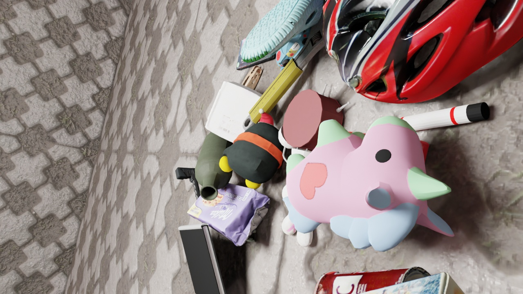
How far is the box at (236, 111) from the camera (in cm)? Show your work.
Opposite edges: (243, 85), (222, 138)
Actual size ~ 11.8 cm
Apparent size = sqrt((243 - 222)**2 + (138 - 85)**2) = 57 px
Focal length ~ 370 px
Depth = focal length * actual size / apparent size = 370 * 11.8 / 57 = 76.6 cm
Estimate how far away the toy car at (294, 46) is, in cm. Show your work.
Opposite edges: (276, 61), (309, 31)
Actual size ~ 8.5 cm
Apparent size = sqrt((309 - 276)**2 + (61 - 31)**2) = 45 px
Depth = focal length * actual size / apparent size = 370 * 8.5 / 45 = 69.9 cm
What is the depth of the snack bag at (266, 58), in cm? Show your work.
Opposite edges: (238, 55), (276, 55)
Actual size ~ 8.3 cm
Apparent size = 276 - 238 = 38 px
Depth = focal length * actual size / apparent size = 370 * 8.3 / 38 = 80.8 cm
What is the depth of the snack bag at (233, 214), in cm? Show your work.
Opposite edges: (199, 197), (253, 232)
Actual size ~ 12.3 cm
Apparent size = sqrt((253 - 199)**2 + (232 - 197)**2) = 64 px
Depth = focal length * actual size / apparent size = 370 * 12.3 / 64 = 71.1 cm
